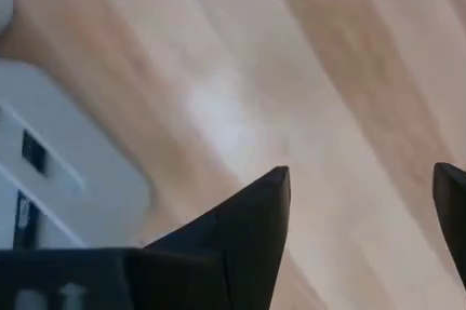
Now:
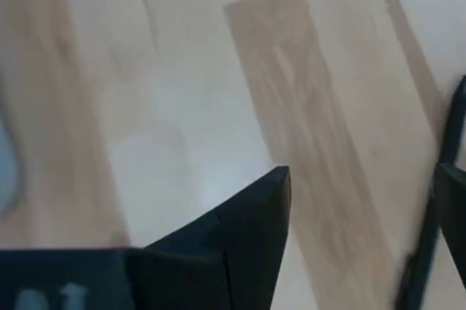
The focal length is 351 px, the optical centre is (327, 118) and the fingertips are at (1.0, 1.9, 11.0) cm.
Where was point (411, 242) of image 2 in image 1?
out of view
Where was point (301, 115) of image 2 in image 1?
[373, 78]
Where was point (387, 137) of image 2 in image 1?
[447, 79]
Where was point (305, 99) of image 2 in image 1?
[373, 65]
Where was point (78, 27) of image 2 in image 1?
[144, 40]
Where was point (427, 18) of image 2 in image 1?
out of view
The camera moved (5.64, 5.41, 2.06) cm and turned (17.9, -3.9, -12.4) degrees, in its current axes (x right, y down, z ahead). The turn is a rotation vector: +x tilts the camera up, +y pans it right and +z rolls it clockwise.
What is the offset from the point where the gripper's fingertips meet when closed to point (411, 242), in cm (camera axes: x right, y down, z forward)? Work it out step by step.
In image 1: out of view, so can't triangulate
Depth by eye: about 19.3 cm
Right of the camera = (x - centre x) * depth / focal length = (411 - 327) * 19.3 / 351 = 4.6 cm
Down from the camera = (y - centre y) * depth / focal length = (242 - 118) * 19.3 / 351 = 6.8 cm
Offset = (right, down, depth) - fingertips = (4.6, 6.8, 19.3) - (1.0, 1.9, 11.0) = (3.6, 4.9, 8.3) cm
Would the fingertips close on that exact spot? no
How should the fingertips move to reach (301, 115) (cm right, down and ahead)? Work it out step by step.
In image 1: (373, 78)
Lens distortion: small
Corrected for the turn = (373, 78) rotated by (-17.9, 3.9, 12.4) degrees = (394, 202)
Parallax in x = 394 - 301 = 93 px
Pixels from centre = 394 - 327 = 67 px
Depth = (focal length * move right - pixels from centre * move ahead) / parallax = (351 * 5.64 - 67 * 2.06) / 93 = (1979.64 - 138.02) / 93 = 1841.62 / 93 = 19.8 cm
Right of the camera = (x - centre x) * depth / focal length = (301 - 327) * 19.8 / 351 = -1.5 cm
Down from the camera = (y - centre y) * depth / focal length = (115 - 118) * 19.8 / 351 = -0.2 cm
Offset = (right, down, depth) - fingertips = (-1.5, -0.2, 19.8) - (1.0, 1.9, 11.0) = (-2.5, -2.1, 8.8) cm
Would the fingertips close on that exact spot? no
